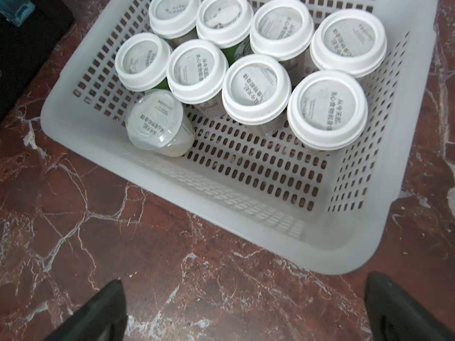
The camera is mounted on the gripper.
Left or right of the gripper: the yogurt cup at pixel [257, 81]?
right
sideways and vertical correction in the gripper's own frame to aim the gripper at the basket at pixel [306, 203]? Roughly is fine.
67 millimetres right, 92 millimetres down
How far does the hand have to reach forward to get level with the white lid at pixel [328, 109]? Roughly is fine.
about 163 millimetres
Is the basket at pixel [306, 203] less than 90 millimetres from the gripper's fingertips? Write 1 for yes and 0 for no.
0
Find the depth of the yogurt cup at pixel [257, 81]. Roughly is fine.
about 262 millimetres
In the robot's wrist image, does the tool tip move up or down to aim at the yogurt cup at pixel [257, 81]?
up
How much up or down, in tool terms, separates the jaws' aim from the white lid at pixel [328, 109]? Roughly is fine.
9 millimetres up
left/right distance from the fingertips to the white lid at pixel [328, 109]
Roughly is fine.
78 millimetres right
